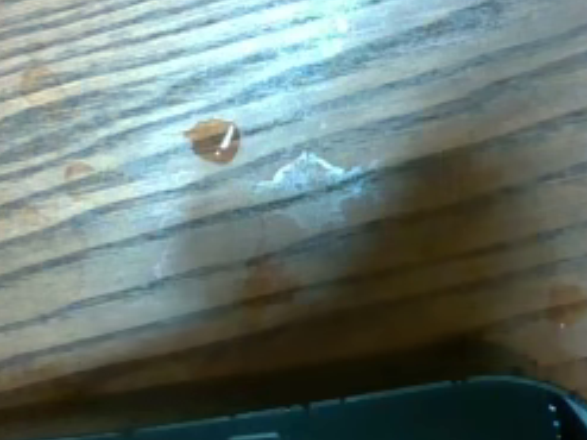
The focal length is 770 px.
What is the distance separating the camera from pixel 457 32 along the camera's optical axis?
0.551 feet

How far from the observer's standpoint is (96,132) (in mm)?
181

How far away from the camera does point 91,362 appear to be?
0.623 feet

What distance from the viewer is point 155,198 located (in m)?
0.181

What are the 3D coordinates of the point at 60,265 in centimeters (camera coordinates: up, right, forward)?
(-1.1, -5.8, 18.7)

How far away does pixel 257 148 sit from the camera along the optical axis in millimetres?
177

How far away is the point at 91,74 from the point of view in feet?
0.586

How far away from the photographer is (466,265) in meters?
0.175

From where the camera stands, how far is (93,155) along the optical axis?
18.1 cm

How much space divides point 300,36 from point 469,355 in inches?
3.18

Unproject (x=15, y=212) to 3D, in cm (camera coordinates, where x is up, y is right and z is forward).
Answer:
(0.2, -6.9, 18.6)

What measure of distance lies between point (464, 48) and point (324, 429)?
0.298ft

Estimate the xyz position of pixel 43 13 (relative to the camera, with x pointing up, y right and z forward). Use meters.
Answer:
(0.048, -0.058, 0.178)

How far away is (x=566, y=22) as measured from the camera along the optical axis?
0.542 feet

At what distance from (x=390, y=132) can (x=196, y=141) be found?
0.044 meters

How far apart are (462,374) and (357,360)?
24mm

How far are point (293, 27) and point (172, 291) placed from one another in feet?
0.220
